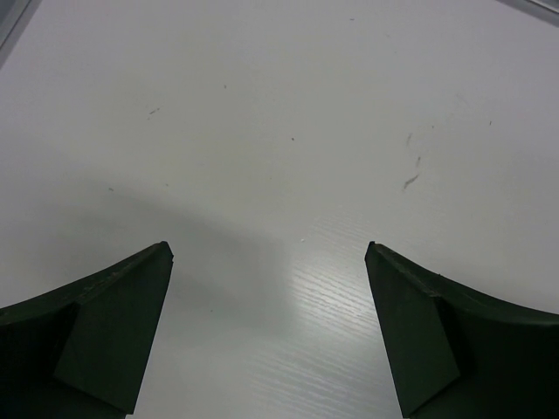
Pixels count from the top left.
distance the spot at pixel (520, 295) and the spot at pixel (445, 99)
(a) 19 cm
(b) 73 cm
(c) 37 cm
(a) 19 cm
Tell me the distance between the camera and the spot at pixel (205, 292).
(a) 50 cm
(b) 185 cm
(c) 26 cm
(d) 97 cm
(c) 26 cm
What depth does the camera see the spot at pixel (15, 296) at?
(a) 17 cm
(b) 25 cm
(b) 25 cm
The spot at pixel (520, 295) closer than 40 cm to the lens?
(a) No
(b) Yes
(b) Yes
